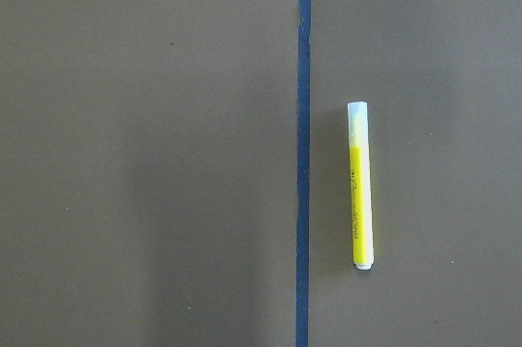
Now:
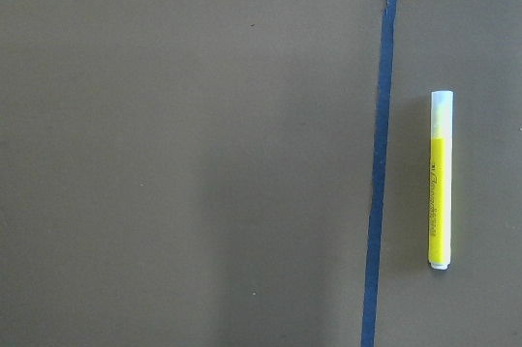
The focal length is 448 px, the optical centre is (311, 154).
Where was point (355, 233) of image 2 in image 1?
[284, 241]
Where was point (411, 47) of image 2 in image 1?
[326, 61]
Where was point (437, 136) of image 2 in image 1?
[354, 145]
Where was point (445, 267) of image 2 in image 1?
[368, 267]
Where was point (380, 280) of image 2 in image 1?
[310, 284]
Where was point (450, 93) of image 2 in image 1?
[365, 104]
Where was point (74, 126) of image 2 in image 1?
out of view
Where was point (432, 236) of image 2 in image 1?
[355, 239]
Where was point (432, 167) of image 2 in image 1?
[352, 174]
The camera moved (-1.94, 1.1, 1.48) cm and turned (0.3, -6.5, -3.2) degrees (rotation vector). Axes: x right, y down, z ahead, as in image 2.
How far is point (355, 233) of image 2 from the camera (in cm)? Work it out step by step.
Match in image 1: (284, 241)
Lens distortion: small
Without the rotation = (284, 241) rotated by (-0.3, 6.5, 3.2) degrees = (330, 243)
Parallax in x = 330 − 355 = -25 px
Pixels from centre = 330 − 311 = 19 px
Depth = (focal length × move right − pixels from centre × move ahead) / parallax = (448 × (-1.94) − 19 × 1.48) / (-25) = (-869.12 − 28.12) / (-25) = -897.24 / (-25) = 35.9 cm
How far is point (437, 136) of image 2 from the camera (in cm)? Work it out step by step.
Match in image 1: (354, 145)
Lens distortion: small
Without the rotation = (354, 145) rotated by (-0.3, 6.5, 3.2) degrees = (406, 151)
Parallax in x = 406 − 437 = -31 px
Pixels from centre = 406 − 311 = 95 px
Depth = (focal length × move right − pixels from centre × move ahead) / parallax = (448 × (-1.94) − 95 × 1.48) / (-31) = (-869.12 − 140.6) / (-31) = -1009.72 / (-31) = 32.6 cm
